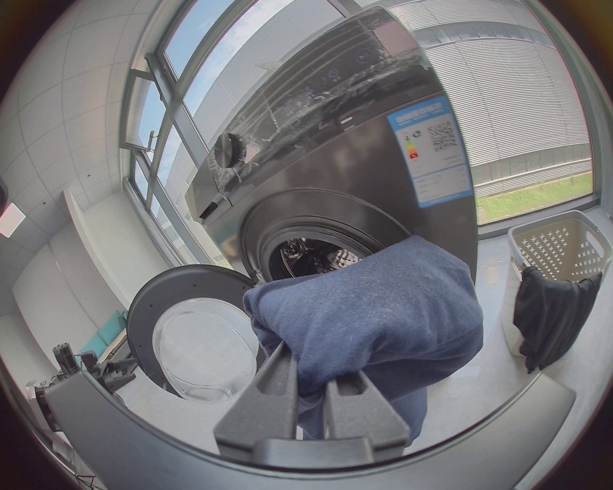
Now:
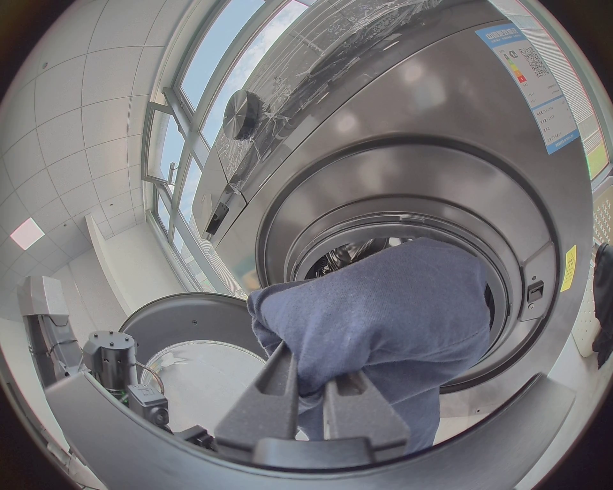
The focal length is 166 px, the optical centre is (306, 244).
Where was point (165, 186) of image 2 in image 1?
[143, 153]
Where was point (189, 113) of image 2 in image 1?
[172, 81]
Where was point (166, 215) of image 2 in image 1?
[144, 183]
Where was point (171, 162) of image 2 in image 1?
[151, 130]
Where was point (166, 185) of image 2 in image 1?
[144, 152]
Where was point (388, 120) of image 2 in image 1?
[313, 179]
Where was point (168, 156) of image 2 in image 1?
[148, 123]
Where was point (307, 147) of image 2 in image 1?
[270, 183]
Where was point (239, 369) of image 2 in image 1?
[226, 316]
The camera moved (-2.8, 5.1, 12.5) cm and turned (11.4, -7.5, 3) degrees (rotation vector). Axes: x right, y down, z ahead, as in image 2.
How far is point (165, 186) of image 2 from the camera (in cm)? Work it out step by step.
Match in image 1: (143, 153)
Lens distortion: too large to triangulate
Estimated depth ≈ 217.4 cm
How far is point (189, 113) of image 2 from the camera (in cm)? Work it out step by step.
Match in image 1: (172, 81)
Lens distortion: too large to triangulate
Estimated depth ≈ 119.5 cm
